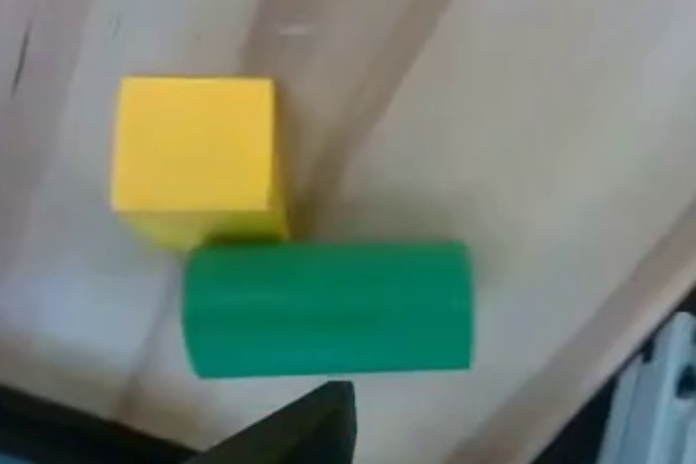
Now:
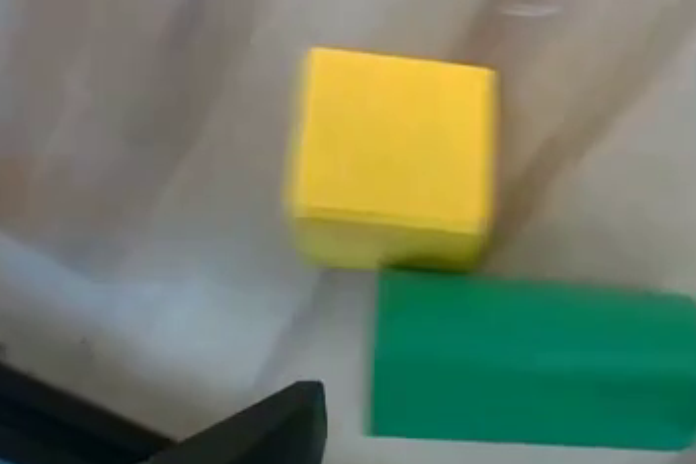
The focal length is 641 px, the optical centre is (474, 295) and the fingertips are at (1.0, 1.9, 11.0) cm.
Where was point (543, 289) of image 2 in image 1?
[331, 248]
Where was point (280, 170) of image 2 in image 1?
[108, 177]
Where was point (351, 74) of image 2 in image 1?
[155, 95]
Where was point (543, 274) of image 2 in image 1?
[357, 236]
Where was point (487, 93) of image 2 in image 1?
[269, 99]
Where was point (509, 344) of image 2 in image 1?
[298, 291]
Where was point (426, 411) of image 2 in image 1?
[242, 352]
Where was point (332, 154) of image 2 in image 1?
[142, 162]
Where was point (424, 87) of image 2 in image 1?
[215, 100]
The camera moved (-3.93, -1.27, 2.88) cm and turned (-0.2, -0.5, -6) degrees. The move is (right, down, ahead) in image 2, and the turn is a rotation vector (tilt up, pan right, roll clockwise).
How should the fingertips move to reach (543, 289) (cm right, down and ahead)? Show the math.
In image 1: (331, 248)
Lens distortion: small
Without the rotation = (331, 248) rotated by (0.2, 0.5, 6) degrees = (343, 231)
Disparity in x = 343 − 543 = -200 px
Pixels from centre = 343 − 474 = -131 px
Depth = (focal length × move right − pixels from centre × move ahead) / disparity = (641 × (-3.93) − (-131) × 2.88) / (-200) = (-2519.13 − (-377.28)) / (-200) = -2141.85 / (-200) = 10.7 cm
Right of the camera = (x − centre x) × depth / focal length = (543 − 474) × 10.7 / 641 = 1.2 cm
Down from the camera = (y − centre y) × depth / focal length = (289 − 295) × 10.7 / 641 = -0.1 cm
From the fingertips = (right, down, depth) − fingertips = (1.2, -0.1, 10.7) − (1.0, 1.9, 11.0) = (0.2, -2.0, -0.3) cm
Between the fingers? no
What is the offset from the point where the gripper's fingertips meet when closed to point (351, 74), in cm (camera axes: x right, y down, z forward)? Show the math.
In image 1: (155, 95)
Lens distortion: small
Without the rotation = (155, 95) rotated by (0.2, 0.5, 6) degrees = (184, 62)
Disparity in x = 184 − 351 = -167 px
Pixels from centre = 184 − 474 = -290 px
Depth = (focal length × move right − pixels from centre × move ahead) / disparity = (641 × (-3.93) − (-290) × 2.88) / (-167) = (-2519.13 − (-835.2)) / (-167) = -1683.93 / (-167) = 10.1 cm
Right of the camera = (x − centre x) × depth / focal length = (351 − 474) × 10.1 / 641 = -1.9 cm
Down from the camera = (y − centre y) × depth / focal length = (74 − 295) × 10.1 / 641 = -3.5 cm
From the fingertips = (right, down, depth) − fingertips = (-1.9, -3.5, 10.1) − (1.0, 1.9, 11.0) = (-2.9, -5.4, -0.9) cm
Between the fingers? no
